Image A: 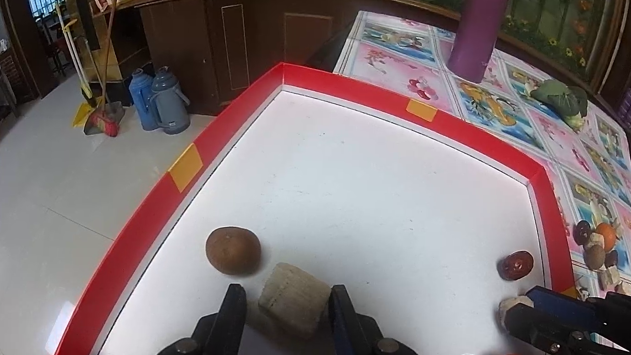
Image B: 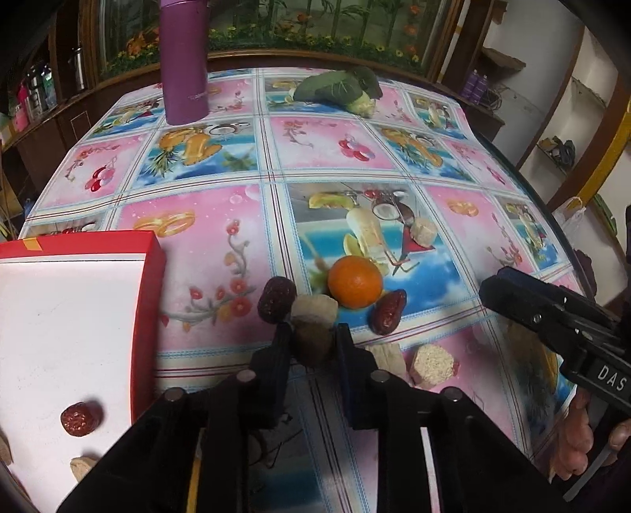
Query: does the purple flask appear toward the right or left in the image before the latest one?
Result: right
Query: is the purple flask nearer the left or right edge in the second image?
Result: left
